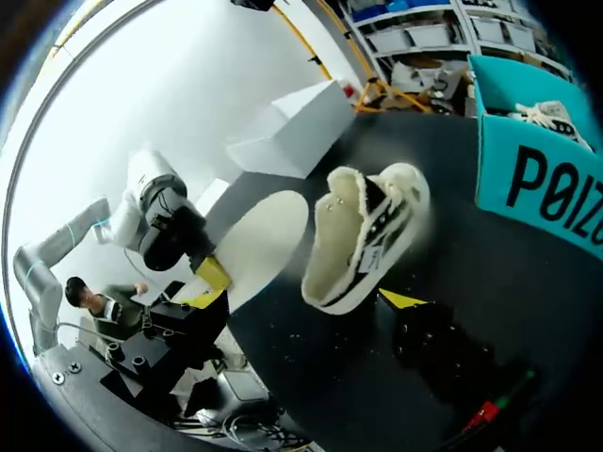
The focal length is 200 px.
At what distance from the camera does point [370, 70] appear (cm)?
164.2 cm
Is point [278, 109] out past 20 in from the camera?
yes
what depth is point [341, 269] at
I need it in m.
0.264 m
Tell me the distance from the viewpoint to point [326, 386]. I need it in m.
0.199 m
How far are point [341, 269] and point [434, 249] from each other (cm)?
13.7 cm
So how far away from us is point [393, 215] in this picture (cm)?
22.4 cm
